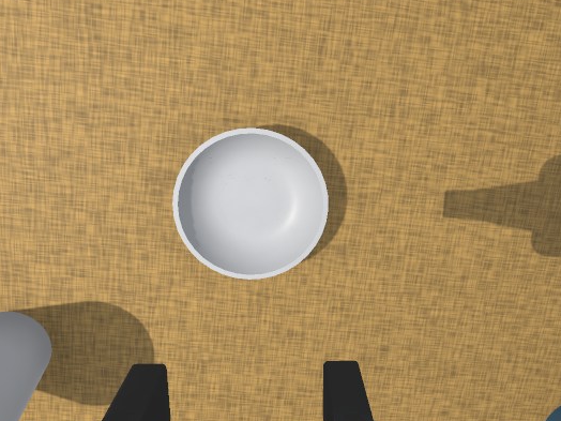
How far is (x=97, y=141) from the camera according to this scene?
0.950 ft

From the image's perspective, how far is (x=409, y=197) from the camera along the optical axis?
306 mm

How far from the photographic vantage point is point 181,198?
0.922 feet

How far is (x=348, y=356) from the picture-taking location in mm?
331

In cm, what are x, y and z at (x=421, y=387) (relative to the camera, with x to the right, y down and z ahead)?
(10.0, 12.6, 34.0)

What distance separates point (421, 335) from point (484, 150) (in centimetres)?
13.2

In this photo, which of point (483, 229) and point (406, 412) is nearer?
point (483, 229)

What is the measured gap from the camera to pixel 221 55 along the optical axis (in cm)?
28.1

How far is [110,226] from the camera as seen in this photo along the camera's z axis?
30.2 cm

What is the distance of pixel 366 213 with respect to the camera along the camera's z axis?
30.8 centimetres

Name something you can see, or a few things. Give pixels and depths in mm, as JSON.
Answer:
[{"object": "bowl", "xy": [249, 204], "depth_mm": 298}]

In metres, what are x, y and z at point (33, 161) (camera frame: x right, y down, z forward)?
(-0.148, -0.030, 0.291)

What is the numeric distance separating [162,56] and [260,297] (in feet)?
0.530

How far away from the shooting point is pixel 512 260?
320mm

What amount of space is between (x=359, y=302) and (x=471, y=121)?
0.137 metres

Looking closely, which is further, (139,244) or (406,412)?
(406,412)

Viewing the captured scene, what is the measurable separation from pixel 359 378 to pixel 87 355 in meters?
0.270

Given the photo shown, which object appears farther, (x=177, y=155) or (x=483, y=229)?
(x=483, y=229)
